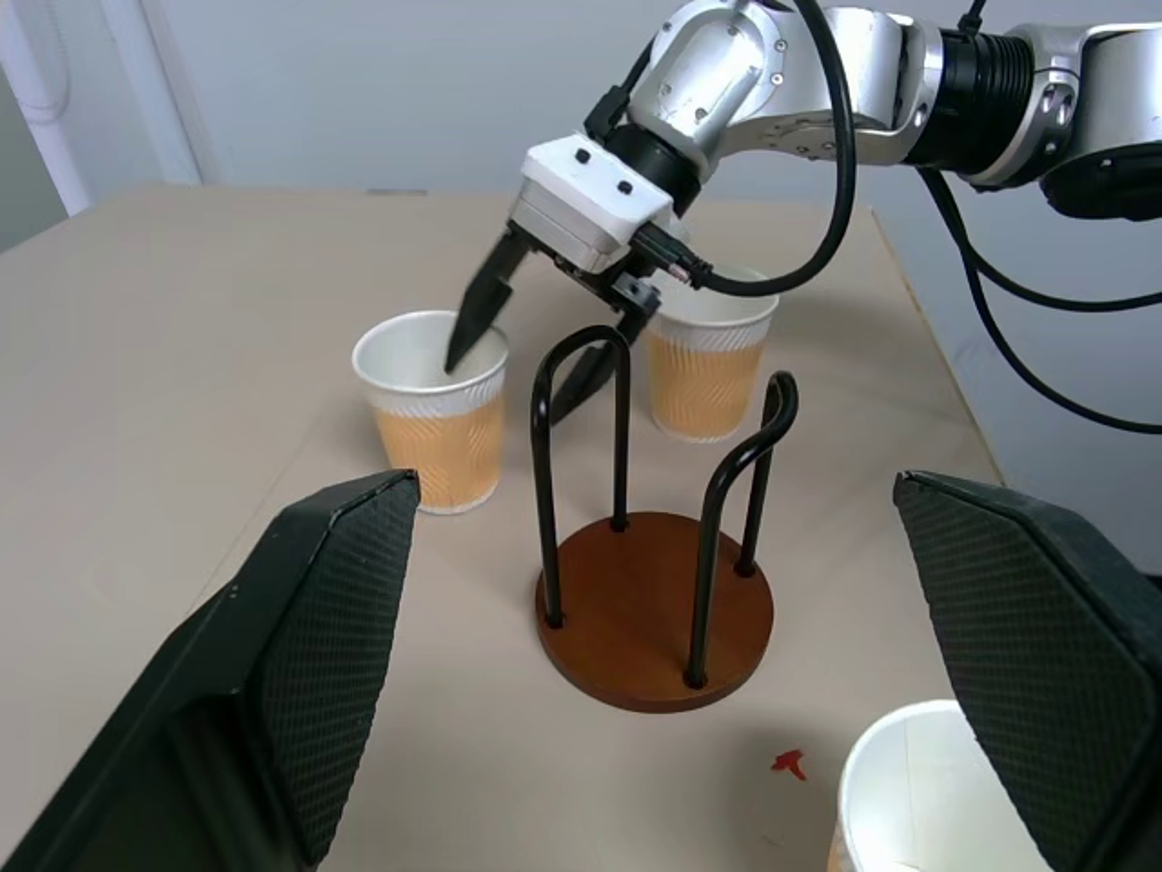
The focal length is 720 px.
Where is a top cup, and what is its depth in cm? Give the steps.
Location: (709, 335)
Edges: (649, 351), (755, 373)
Size in the image = sqrt((755 - 649)**2 + (373 - 351)**2) = 108 px
Real size ~ 5.9 cm
Depth = focal length * real size / size in the image = 720 * 5.9 / 108 = 39.3 cm
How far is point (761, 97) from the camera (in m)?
0.287
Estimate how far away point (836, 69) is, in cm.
26.6
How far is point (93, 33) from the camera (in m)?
0.777
